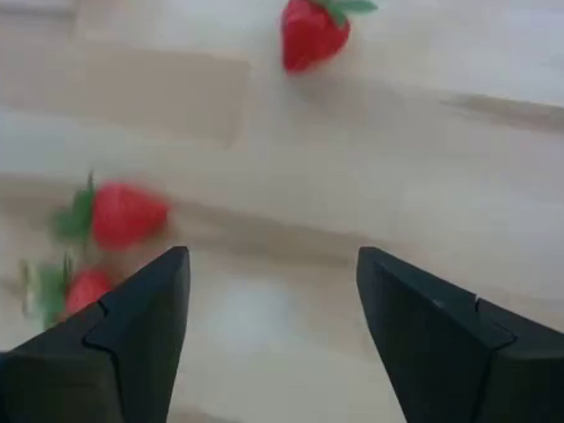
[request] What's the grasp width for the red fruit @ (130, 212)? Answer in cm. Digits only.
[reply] 3.4
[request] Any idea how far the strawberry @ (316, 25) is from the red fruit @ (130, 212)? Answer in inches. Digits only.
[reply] 4.6
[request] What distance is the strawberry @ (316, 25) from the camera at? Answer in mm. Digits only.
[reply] 176
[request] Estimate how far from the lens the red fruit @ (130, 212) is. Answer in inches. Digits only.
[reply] 7.3
